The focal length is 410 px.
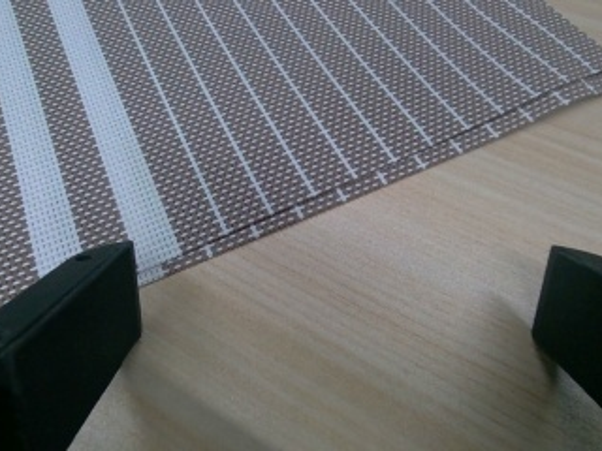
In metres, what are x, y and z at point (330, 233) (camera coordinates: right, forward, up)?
(0.008, 0.107, -0.002)

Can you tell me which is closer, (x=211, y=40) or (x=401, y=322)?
(x=401, y=322)

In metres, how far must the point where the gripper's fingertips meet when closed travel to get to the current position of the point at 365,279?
0.01

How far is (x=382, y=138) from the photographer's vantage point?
12.2cm

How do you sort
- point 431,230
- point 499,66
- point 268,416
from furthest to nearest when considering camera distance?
1. point 499,66
2. point 431,230
3. point 268,416

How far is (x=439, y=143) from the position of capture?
121 millimetres

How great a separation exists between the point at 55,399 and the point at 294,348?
50 millimetres

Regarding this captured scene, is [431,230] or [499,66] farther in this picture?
[499,66]

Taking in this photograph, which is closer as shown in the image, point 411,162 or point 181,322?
point 181,322

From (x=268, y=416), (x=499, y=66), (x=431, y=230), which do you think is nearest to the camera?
(x=268, y=416)

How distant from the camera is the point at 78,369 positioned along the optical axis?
6.1 centimetres

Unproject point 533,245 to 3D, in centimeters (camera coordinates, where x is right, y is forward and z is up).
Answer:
(6.0, 10.7, -0.5)

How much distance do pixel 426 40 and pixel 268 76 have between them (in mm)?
57

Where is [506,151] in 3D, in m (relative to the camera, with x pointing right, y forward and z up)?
(0.061, 0.121, 0.022)

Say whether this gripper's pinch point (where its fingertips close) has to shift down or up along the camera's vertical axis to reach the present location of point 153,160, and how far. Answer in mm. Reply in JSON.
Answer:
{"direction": "up", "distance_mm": 25}

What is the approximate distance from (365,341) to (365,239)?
0.03 meters

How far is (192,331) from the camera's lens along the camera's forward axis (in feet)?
0.31

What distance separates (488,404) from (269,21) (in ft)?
0.45

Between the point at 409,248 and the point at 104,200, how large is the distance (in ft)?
0.27

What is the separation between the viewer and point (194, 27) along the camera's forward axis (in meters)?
0.14

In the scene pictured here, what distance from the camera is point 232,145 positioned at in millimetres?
120

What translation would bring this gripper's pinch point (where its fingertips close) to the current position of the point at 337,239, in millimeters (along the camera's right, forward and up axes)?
(2, -6, 3)

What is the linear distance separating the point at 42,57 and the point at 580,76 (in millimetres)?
180

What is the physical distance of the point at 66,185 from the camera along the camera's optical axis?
113 millimetres

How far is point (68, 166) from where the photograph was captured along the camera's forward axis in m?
0.12

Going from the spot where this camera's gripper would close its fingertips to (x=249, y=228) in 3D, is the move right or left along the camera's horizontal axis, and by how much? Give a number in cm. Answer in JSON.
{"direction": "left", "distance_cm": 2.1}

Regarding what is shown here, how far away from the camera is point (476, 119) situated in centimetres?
12.6
